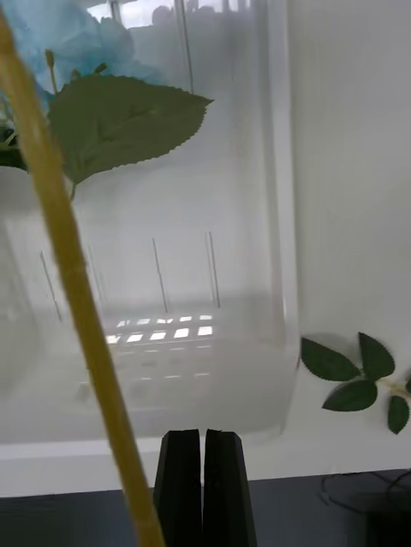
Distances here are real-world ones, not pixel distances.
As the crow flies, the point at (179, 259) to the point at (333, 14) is 22 cm.
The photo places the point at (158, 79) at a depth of 26 cm.
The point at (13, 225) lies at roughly 31 cm from the camera.
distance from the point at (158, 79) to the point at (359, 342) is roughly 30 cm
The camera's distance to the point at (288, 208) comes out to 26 cm.
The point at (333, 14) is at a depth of 25 cm.
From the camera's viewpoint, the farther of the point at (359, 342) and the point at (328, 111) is the point at (359, 342).
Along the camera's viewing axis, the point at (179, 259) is 31 cm out.
